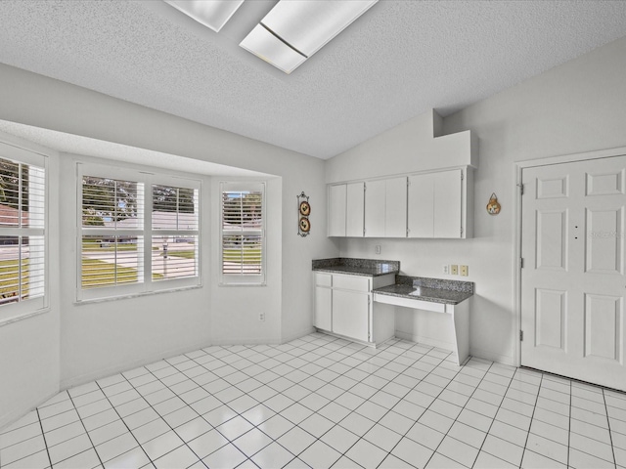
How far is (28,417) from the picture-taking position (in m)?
2.34

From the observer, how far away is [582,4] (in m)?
2.21

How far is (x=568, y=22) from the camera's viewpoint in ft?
7.80

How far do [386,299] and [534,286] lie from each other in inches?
58.4

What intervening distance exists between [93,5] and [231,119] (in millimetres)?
1456

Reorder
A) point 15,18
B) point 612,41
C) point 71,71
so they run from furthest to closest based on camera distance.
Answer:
point 612,41, point 71,71, point 15,18

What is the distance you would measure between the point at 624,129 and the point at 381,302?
275 centimetres

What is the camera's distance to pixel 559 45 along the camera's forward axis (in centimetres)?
266

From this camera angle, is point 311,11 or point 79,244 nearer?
point 311,11

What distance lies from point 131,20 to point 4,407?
9.17 feet

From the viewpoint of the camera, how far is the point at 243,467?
1864mm

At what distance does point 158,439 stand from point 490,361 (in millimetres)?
3258

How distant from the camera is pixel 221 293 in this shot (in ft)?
12.8

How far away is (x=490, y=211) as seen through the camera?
3.36 metres

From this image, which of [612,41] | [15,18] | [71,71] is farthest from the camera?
[612,41]

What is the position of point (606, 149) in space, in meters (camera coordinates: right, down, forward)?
(2.62, -0.76, 2.76)

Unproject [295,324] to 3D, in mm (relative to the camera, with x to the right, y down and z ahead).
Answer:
(-228, 1203, 4121)

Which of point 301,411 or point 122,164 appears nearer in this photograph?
point 301,411

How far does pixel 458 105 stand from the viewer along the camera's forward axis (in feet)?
11.4

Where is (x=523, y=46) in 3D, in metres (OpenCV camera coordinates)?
(1.76, -1.58, 2.59)

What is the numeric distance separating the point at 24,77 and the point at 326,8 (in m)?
2.04

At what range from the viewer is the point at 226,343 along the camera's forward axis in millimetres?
3887
